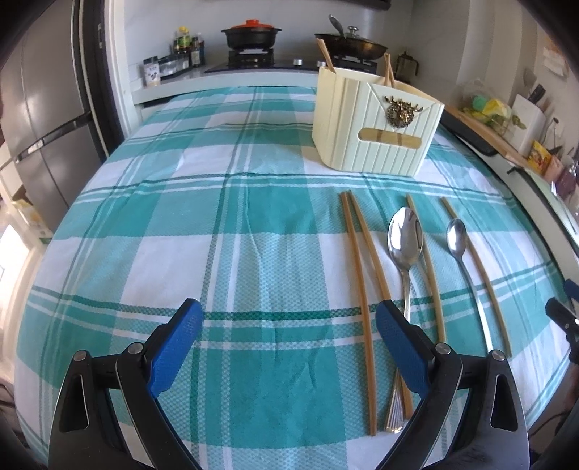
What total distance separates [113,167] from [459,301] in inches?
19.84

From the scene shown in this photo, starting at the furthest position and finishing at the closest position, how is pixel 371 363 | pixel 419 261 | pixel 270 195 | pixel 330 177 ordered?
pixel 330 177
pixel 270 195
pixel 419 261
pixel 371 363

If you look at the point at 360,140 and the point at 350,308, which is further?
the point at 360,140

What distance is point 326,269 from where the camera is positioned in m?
0.182

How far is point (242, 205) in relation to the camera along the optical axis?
22.6cm

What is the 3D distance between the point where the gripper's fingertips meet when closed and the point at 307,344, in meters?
0.041

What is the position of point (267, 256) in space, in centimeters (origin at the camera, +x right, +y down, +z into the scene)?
(-1.7, 1.5, 18.7)

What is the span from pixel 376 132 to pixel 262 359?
0.264 meters

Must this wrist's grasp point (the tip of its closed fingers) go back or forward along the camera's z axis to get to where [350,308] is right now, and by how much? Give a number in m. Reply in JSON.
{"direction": "forward", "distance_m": 0.029}

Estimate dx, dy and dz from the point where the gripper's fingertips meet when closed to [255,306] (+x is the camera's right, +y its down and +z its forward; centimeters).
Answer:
(-2.3, 1.4, 2.6)

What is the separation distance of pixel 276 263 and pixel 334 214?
8.4 cm

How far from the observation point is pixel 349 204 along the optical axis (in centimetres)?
23.5

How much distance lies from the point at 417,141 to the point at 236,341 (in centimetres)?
30.6

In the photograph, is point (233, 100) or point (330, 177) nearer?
point (330, 177)

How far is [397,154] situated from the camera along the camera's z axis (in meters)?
0.260

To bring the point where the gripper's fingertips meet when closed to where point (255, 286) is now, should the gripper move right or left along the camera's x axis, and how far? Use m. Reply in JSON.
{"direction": "left", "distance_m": 0.024}

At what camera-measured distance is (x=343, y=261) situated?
18.8 cm

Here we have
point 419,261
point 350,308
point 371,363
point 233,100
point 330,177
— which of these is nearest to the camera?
point 371,363

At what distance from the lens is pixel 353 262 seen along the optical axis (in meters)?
0.187

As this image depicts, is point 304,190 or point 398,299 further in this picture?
point 304,190

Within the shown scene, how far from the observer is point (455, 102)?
630 millimetres

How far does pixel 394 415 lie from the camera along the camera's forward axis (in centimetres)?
10.2

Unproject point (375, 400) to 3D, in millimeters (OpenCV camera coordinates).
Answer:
(58, 107, 112)

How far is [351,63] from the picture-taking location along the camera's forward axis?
683mm

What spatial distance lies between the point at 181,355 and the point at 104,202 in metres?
0.266

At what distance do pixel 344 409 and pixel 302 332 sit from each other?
0.064 meters

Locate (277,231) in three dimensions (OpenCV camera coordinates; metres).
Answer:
(-0.010, -0.007, 0.205)
